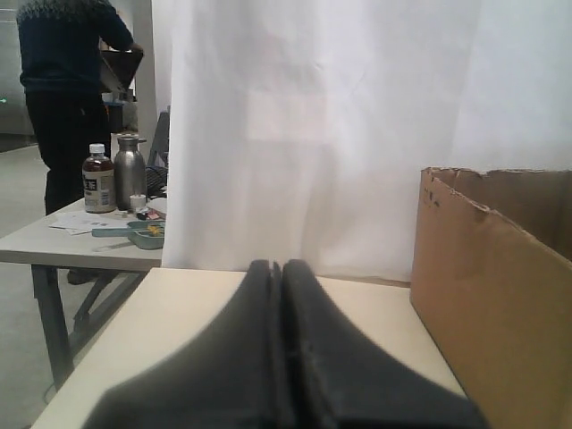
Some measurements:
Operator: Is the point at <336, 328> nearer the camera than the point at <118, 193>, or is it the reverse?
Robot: point at <336, 328>
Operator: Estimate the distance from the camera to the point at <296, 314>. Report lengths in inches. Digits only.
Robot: 3
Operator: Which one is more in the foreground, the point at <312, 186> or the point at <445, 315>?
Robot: point at <445, 315>
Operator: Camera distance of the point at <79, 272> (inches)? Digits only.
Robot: 39
